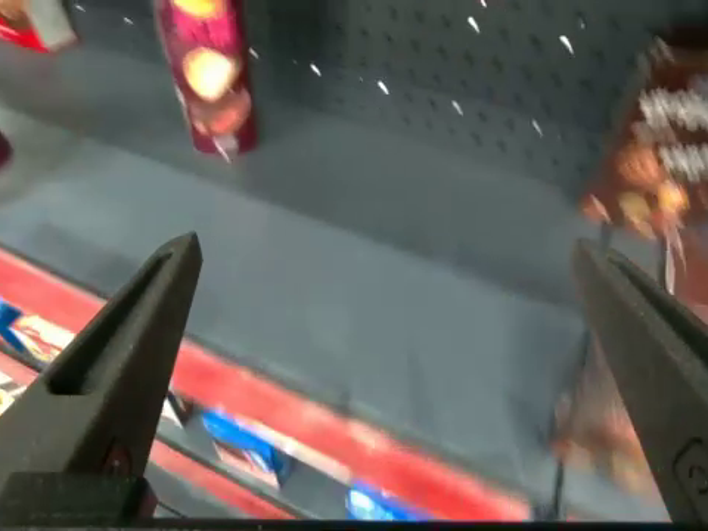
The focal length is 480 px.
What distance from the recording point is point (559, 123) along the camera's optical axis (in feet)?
1.387

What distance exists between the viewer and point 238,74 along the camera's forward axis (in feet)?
1.326

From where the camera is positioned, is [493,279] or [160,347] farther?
[493,279]

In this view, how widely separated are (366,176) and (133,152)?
0.720ft

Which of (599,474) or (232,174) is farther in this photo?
(232,174)

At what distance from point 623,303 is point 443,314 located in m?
0.248

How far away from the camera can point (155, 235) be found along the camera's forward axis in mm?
388

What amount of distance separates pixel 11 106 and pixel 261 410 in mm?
424

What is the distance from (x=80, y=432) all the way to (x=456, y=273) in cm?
31.9

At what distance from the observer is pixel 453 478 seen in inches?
11.05

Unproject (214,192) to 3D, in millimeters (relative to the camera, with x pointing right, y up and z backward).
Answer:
(-121, 63, -417)

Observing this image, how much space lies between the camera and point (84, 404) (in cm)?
7.3

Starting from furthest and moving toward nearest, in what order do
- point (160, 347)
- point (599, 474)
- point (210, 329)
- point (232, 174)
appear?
point (232, 174) > point (210, 329) > point (599, 474) > point (160, 347)

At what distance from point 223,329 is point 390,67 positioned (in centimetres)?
28.6

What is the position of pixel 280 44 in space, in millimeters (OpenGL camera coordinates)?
(-73, 221, -479)

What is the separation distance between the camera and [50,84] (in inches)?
20.34

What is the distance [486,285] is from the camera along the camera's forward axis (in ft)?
1.178

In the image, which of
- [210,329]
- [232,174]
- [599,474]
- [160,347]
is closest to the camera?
[160,347]

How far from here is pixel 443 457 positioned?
0.932 ft

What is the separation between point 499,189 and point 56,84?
0.477 meters

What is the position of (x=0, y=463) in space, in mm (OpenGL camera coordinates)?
(-48, -27, -65)

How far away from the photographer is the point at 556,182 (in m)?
0.424

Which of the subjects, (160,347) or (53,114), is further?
(53,114)
